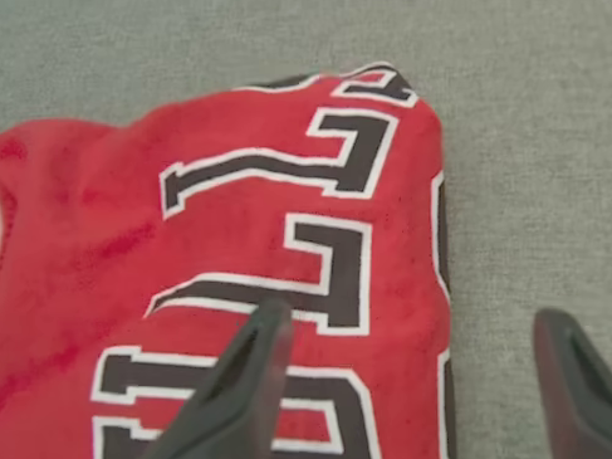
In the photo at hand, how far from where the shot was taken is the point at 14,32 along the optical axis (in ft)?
0.988

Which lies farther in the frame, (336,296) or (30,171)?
(30,171)

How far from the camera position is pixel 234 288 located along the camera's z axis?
0.479 ft

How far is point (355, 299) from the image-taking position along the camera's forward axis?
0.138m

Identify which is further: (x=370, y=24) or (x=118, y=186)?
(x=370, y=24)

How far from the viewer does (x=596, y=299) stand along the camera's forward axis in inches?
5.93

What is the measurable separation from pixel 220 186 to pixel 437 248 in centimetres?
5.5

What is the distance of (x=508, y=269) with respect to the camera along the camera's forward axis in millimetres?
163

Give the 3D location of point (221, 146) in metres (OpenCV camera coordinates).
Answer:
(-0.020, -0.021, 0.164)

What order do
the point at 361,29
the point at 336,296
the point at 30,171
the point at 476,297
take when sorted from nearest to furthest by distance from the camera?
the point at 336,296, the point at 476,297, the point at 30,171, the point at 361,29

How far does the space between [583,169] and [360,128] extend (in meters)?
0.070

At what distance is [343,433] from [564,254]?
80 millimetres

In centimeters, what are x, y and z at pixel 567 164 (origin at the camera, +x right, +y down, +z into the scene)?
(7.7, -2.0, 17.5)

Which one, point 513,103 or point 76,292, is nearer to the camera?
point 76,292

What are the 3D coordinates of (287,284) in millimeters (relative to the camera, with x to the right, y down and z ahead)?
(-4, 12, 142)

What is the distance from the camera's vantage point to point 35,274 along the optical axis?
16.9 cm

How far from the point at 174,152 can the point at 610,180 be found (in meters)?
0.120

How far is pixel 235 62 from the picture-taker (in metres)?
0.244

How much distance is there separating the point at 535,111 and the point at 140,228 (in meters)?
0.122

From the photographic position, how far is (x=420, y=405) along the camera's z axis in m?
0.127

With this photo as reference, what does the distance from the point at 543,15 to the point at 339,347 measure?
0.148 meters

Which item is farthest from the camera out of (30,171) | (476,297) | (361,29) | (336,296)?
(361,29)

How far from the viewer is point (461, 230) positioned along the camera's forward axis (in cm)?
17.4
